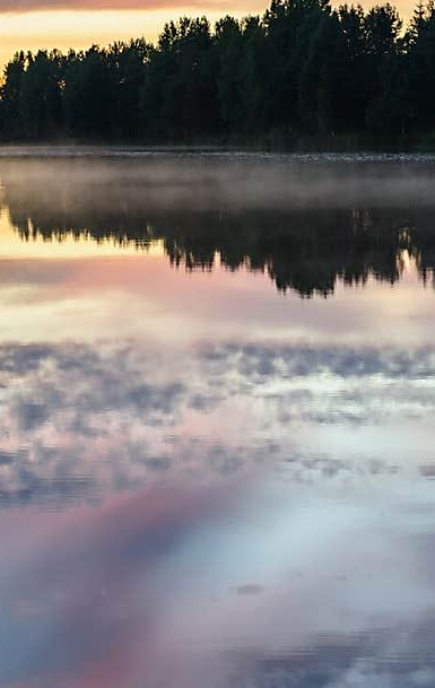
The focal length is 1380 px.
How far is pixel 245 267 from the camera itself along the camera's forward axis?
113 ft

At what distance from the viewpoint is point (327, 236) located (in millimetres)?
42036

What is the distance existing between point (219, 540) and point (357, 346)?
10.5m

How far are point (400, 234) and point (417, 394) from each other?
25.1 m

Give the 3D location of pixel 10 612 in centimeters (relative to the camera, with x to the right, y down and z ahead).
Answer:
(-143, 186, 955)

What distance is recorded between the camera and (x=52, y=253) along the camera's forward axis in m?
40.4

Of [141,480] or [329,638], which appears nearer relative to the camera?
[329,638]

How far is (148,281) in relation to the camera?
3258cm

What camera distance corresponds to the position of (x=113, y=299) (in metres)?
29.0

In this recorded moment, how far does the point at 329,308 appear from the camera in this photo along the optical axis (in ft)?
85.9

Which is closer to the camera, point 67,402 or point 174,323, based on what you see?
point 67,402

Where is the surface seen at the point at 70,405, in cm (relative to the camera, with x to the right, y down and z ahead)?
(-183, 76, 1724)

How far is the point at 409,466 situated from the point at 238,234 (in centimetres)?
3103

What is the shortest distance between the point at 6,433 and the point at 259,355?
20.8ft

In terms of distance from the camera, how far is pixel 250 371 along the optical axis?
64.0ft

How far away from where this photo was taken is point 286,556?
35.2 ft

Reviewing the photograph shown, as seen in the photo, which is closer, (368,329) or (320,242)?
(368,329)

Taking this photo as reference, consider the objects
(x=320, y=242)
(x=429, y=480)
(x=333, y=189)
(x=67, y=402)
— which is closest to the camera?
(x=429, y=480)

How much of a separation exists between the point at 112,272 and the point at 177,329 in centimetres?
1075

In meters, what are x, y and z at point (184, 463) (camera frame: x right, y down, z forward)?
(-0.33, 1.21, 13.86)

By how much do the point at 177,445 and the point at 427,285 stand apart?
15.6 meters

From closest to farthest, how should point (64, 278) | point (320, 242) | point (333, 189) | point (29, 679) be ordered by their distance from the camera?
point (29, 679) < point (64, 278) < point (320, 242) < point (333, 189)

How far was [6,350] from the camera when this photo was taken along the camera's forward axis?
72.1 feet
